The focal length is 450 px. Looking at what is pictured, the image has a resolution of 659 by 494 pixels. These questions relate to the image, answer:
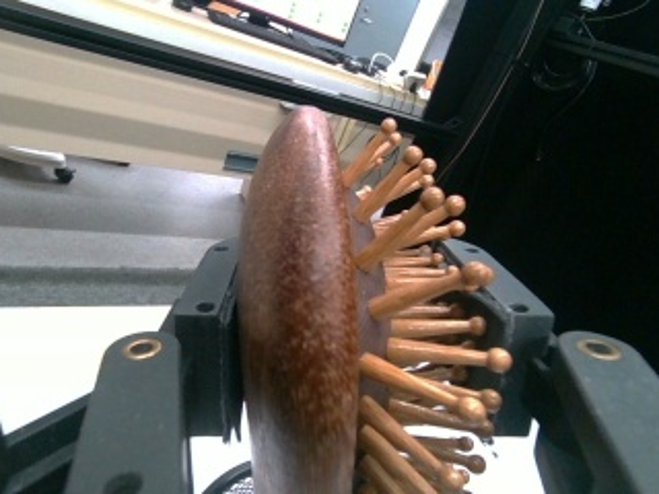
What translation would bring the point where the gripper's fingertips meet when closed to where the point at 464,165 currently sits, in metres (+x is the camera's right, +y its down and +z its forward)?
(0.392, -0.247, 1.233)

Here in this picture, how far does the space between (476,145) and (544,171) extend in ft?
0.730

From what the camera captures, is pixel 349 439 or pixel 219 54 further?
pixel 219 54

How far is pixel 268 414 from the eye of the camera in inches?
2.77

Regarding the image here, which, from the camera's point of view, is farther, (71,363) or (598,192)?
(598,192)

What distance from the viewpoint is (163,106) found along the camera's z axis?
48.04 inches

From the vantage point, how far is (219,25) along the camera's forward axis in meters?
1.313

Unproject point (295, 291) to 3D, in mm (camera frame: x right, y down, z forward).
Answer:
(-5, 7, 70)

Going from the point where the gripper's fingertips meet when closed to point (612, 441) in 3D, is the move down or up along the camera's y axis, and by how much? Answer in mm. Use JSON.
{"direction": "down", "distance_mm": 17}

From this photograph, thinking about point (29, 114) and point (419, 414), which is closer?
point (419, 414)

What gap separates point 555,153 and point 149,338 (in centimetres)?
145.4

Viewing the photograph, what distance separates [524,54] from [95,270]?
136.6cm

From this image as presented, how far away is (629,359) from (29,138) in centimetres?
136.9

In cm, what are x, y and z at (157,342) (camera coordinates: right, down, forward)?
(-3.0, 1.7, 7.5)

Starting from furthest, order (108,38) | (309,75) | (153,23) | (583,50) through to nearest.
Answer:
(309,75) → (583,50) → (153,23) → (108,38)

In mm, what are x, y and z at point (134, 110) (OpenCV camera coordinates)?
(-537, -378, 1192)

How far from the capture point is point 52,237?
4.447 feet

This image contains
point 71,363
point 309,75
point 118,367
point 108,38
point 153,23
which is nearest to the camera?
point 118,367

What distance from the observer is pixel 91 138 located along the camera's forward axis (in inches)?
46.72

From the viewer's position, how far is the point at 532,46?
4.004 ft

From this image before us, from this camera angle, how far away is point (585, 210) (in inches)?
49.23

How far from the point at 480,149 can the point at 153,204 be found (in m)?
1.238

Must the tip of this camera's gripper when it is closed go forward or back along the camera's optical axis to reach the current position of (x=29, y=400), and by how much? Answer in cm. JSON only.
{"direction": "forward", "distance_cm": 14.8}

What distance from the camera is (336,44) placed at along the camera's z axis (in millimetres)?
1654

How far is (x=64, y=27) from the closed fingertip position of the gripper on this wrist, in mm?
879

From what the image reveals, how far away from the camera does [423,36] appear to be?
4443mm

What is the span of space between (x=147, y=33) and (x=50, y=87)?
0.278 m
